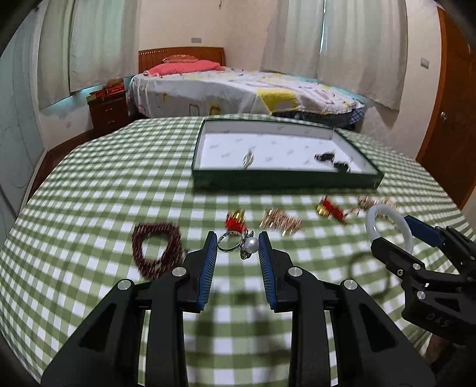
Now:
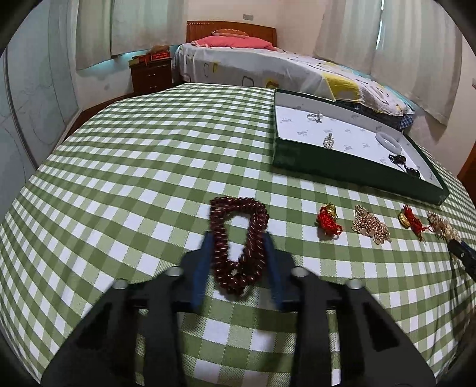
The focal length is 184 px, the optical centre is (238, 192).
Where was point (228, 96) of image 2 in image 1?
[168, 132]
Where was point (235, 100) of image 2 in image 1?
[174, 134]
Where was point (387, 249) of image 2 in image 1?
[299, 239]
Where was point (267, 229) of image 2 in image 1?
[187, 236]
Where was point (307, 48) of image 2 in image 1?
[255, 63]
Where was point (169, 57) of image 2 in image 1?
[124, 90]
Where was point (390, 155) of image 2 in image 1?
[315, 156]
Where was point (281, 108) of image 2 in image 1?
[211, 136]
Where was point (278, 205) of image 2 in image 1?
[196, 219]
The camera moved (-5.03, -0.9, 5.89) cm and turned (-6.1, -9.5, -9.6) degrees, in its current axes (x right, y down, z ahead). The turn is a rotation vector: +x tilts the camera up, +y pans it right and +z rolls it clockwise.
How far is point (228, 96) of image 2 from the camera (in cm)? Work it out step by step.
In image 1: (168, 132)
Lens distortion: too large to triangulate
Depth ≈ 34.6 cm
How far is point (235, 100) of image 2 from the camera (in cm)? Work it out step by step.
In image 1: (174, 134)
Lens distortion: too large to triangulate
Depth ≈ 33.4 cm
